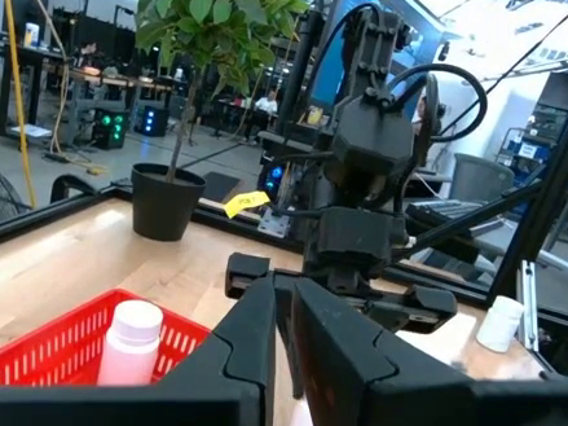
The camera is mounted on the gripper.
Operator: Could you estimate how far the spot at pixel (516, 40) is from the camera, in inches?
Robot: Its depth is about 156 inches.
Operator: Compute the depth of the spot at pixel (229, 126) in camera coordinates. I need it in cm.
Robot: 473 centimetres or so.
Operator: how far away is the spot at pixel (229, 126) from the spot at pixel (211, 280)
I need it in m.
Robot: It's about 4.32 metres.
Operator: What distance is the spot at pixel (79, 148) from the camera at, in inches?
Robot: 155 inches.
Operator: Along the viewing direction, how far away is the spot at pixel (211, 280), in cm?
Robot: 57 centimetres from the camera.
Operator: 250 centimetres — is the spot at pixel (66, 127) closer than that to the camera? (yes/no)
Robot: No
